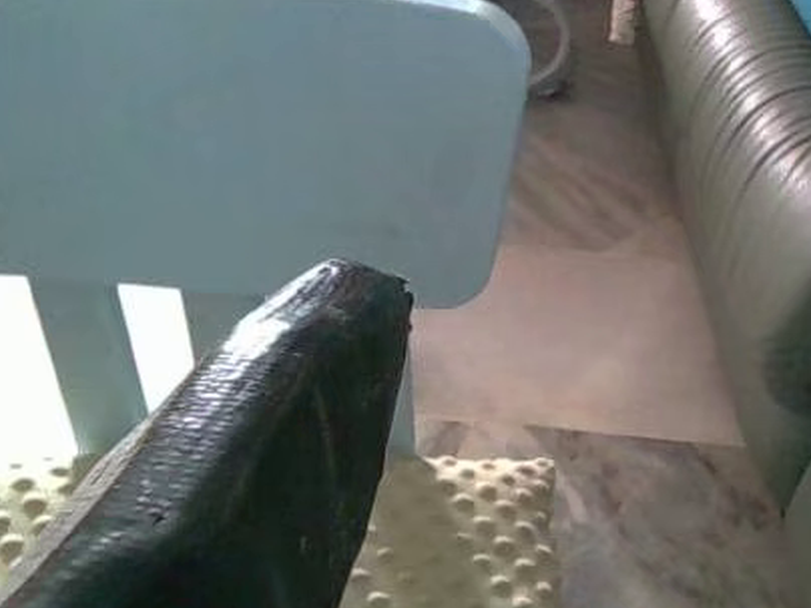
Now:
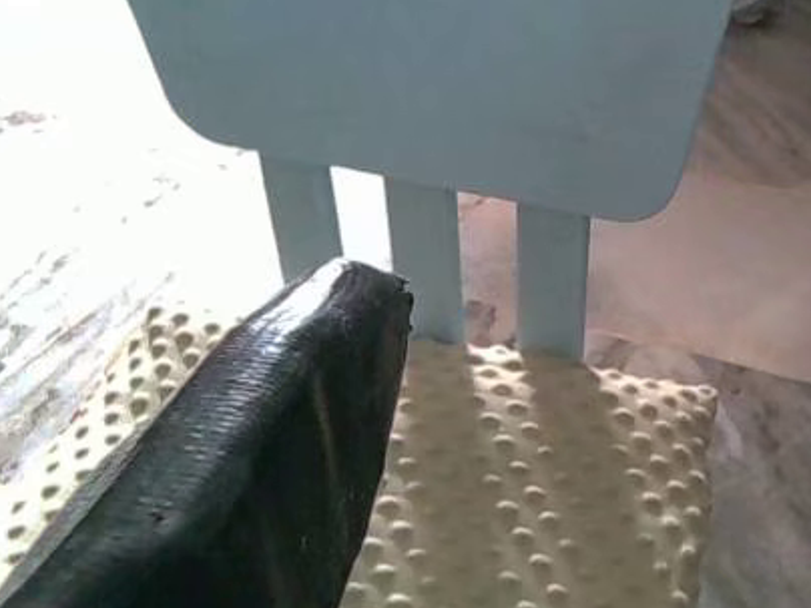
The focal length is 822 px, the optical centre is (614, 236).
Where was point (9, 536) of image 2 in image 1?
out of view
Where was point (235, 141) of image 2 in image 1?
[1, 271]
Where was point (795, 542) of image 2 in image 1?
[647, 597]
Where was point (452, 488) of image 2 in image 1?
out of view
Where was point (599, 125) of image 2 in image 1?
[409, 219]
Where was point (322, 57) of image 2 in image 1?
[102, 174]
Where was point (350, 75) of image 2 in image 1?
[136, 191]
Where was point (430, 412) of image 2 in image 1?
hidden
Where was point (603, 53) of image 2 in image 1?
[406, 150]
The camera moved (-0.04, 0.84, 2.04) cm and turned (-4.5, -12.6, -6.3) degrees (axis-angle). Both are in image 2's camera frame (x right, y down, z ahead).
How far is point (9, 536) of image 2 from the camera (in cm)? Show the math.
Match in image 1: out of view, so can't triangulate
Estimated depth ~ 48.8 cm
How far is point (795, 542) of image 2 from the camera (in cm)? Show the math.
Match in image 1: (647, 597)
Lens distortion: small
Without the rotation = (647, 597) rotated by (4.5, 12.6, 6.3) degrees = (791, 542)
Shift in x = 791 - 795 = -4 px, too small to triangulate
Estimated depth ~ 84.9 cm
